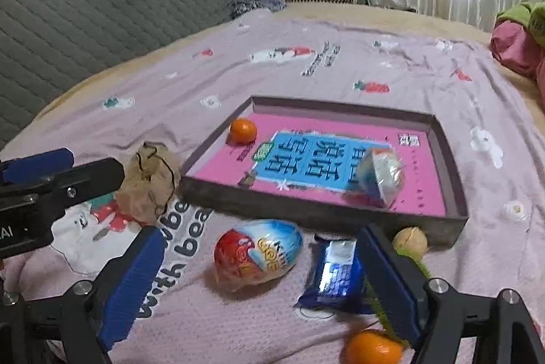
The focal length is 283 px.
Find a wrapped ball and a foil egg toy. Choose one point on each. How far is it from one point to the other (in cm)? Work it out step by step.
Wrapped ball: pixel (380, 178), depth ≈ 24.8 cm
Foil egg toy: pixel (258, 260), depth ≈ 19.6 cm
Difference across the image ≈ 12.6 cm
Depth difference = 24.8 - 19.6 = 5.2 cm
Straight-line distance = sqrt(difference across the image^2 + depth difference^2) = sqrt(12.6^2 + 5.2^2) = 13.6 cm
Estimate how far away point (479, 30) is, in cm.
111.6
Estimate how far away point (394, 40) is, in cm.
76.6
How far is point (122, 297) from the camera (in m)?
0.072
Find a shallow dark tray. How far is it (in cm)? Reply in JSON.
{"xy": [310, 214], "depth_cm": 25.7}
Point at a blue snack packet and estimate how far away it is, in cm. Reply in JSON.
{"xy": [334, 274], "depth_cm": 20.2}
